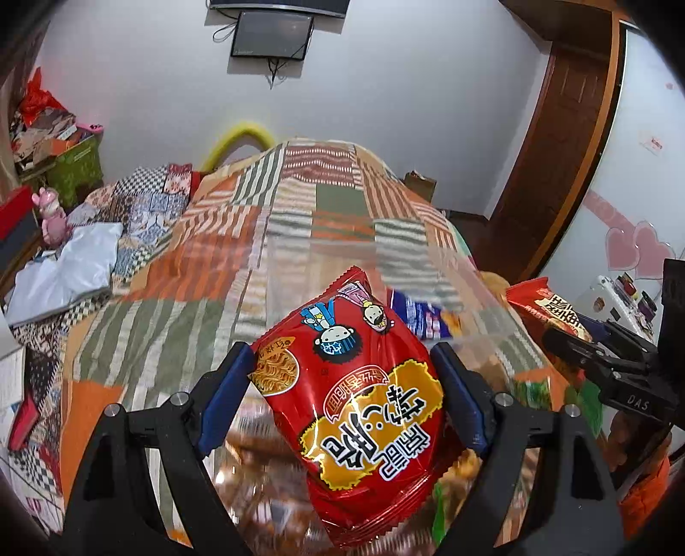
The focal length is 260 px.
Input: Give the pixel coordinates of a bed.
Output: [180, 299]
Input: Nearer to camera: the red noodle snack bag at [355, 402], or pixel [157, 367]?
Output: The red noodle snack bag at [355, 402].
